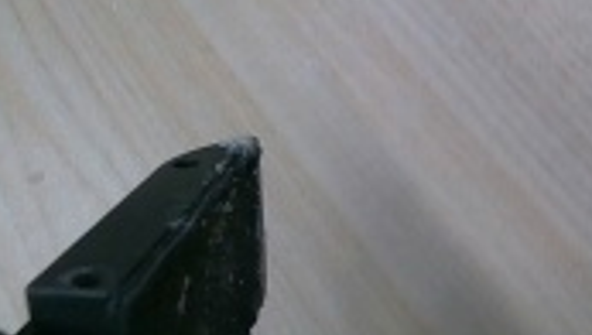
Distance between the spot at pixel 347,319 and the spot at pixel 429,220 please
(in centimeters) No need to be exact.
2cm

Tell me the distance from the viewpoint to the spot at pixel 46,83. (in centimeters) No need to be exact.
16cm

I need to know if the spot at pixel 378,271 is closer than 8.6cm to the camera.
no

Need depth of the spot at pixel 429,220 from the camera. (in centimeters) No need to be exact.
13cm

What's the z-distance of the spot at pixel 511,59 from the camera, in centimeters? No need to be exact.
14cm

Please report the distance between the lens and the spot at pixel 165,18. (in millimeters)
161mm

